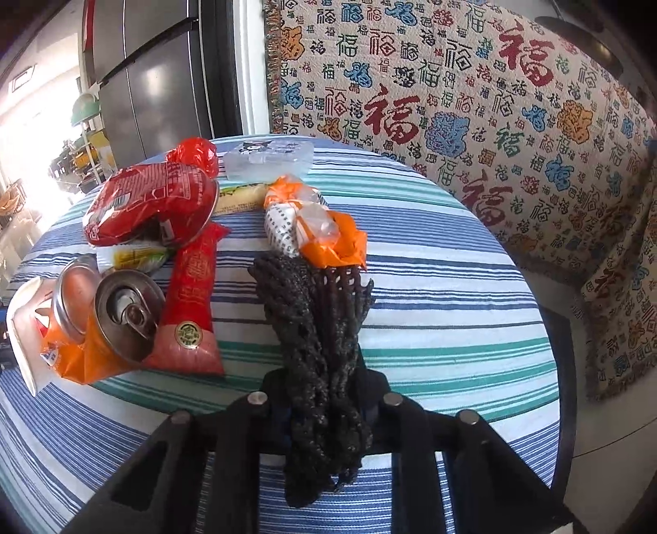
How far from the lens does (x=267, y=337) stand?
0.444 feet

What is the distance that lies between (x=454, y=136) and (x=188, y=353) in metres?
0.549

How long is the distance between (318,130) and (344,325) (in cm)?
55.5

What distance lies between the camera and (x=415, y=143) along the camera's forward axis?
1.461 ft

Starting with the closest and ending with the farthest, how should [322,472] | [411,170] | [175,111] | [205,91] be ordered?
[322,472] < [411,170] < [205,91] < [175,111]

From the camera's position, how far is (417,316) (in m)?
0.147

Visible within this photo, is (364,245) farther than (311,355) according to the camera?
Yes

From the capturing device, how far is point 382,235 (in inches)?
7.67

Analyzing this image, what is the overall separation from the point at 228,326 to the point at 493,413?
161 mm

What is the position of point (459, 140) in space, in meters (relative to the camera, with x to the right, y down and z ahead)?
(0.274, -0.289, 0.399)

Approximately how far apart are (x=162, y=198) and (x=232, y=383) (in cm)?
10.3

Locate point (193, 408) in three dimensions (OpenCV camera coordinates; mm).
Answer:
(-67, 64, 106)

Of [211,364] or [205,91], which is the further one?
[205,91]

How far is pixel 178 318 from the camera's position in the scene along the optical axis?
0.114 m

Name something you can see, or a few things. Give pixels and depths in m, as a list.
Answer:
- patterned sofa [472,103]: 0.328 m
- red wrapper [152,206]: 0.104 m

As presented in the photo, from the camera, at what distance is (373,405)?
0.075m

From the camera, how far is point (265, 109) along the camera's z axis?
1.671 ft

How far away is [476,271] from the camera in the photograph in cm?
17.5
